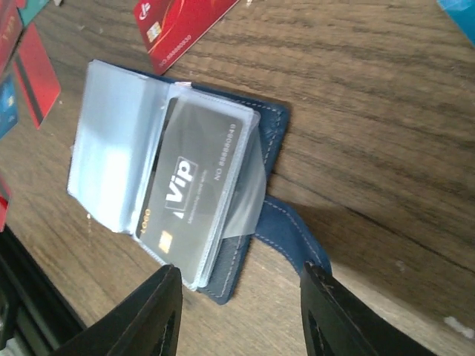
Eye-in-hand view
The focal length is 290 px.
<question>Using top-left origin pixel coordinates, which of the red VIP card @ (172, 25) or the black VIP credit card @ (197, 150) has the maximum vertical coordinate?</question>
<answer>the black VIP credit card</answer>
<question>Shifting the gripper to the camera's right: is that moving closer to the red VIP card @ (172, 25)?</question>
<answer>no</answer>
